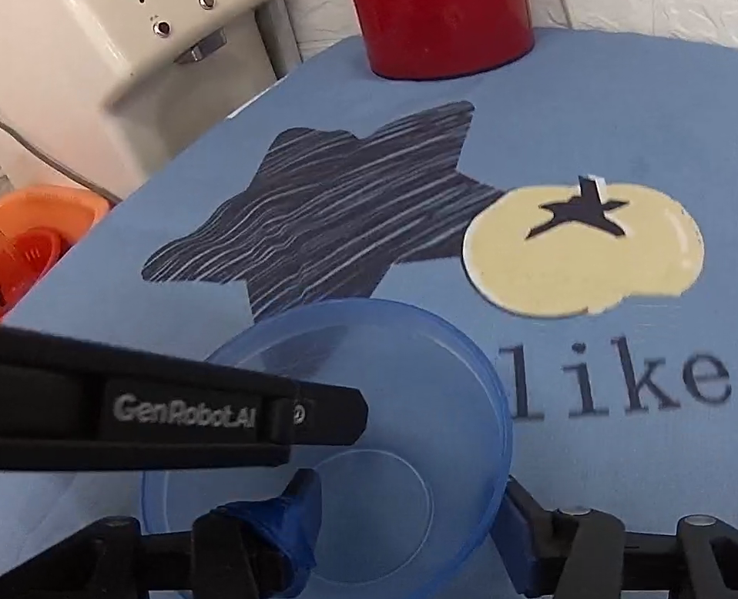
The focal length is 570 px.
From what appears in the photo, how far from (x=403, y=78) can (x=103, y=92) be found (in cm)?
26.0

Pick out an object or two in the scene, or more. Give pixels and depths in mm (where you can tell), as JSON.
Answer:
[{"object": "clear blue bowl", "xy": [380, 382]}, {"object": "orange basin", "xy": [22, 236], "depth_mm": 655}]

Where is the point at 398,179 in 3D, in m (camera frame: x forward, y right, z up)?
(0.310, 0.016, 0.066)

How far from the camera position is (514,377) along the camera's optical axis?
0.641 ft

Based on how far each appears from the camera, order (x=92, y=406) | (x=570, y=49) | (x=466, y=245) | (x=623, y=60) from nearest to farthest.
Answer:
(x=92, y=406) → (x=466, y=245) → (x=623, y=60) → (x=570, y=49)

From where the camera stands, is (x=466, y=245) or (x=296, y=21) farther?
(x=296, y=21)

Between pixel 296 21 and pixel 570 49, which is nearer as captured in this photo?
pixel 570 49

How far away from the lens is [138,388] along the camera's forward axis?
0.083 meters

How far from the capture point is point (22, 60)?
0.467 meters

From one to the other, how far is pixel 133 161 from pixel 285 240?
1.013ft

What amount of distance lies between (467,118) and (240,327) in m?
0.194

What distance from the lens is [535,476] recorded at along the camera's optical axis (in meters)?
0.166

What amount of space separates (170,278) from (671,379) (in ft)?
0.804

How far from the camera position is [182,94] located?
0.538 meters

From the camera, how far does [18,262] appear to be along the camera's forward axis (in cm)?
60.7

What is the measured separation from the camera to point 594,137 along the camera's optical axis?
0.971 feet

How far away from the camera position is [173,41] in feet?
1.458

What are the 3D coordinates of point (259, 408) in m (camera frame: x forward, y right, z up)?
(0.106, -0.021, -0.020)
